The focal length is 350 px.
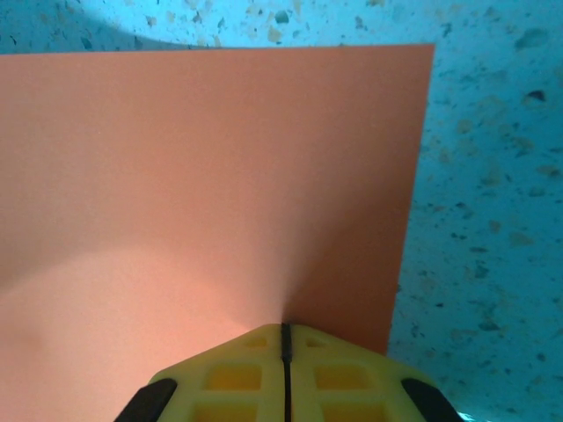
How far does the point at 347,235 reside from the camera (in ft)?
0.24

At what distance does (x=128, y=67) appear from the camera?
8.3 centimetres

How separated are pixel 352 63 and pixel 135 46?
2.31 inches

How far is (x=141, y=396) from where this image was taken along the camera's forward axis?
2.28 inches

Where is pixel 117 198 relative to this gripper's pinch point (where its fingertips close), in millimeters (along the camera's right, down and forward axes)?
(-47, -39, 2)

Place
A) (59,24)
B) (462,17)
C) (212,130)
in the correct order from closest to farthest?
(462,17)
(212,130)
(59,24)

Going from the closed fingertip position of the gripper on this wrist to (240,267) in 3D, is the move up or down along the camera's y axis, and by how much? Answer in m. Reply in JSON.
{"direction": "up", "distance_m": 0.021}

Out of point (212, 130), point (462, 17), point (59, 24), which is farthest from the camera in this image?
point (59, 24)

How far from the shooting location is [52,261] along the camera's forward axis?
4.49 inches

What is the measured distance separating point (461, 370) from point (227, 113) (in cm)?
7.5

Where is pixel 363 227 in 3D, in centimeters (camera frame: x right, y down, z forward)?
(1.7, 0.3, 7.2)

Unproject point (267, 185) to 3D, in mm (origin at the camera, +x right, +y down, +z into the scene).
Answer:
(-3, -6, 77)

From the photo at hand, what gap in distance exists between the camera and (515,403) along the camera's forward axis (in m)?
0.07

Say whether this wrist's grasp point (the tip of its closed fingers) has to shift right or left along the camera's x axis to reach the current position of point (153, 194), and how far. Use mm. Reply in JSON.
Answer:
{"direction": "left", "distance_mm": 35}

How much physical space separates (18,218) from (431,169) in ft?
0.41

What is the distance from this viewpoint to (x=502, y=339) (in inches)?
2.59

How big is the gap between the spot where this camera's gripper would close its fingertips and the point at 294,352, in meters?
0.02

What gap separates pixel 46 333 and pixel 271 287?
3.99 inches

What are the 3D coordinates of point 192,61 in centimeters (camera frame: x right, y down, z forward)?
(-2.0, -3.4, 7.7)

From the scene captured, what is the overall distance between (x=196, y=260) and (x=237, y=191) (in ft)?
0.08

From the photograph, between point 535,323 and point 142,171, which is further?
point 142,171

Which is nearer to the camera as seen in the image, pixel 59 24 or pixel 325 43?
pixel 325 43

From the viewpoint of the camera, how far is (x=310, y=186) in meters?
0.07

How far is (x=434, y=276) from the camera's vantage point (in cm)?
6.9

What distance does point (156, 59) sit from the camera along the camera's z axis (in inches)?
3.15

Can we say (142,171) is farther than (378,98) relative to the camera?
Yes

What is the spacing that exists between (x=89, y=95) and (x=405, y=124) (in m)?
0.08
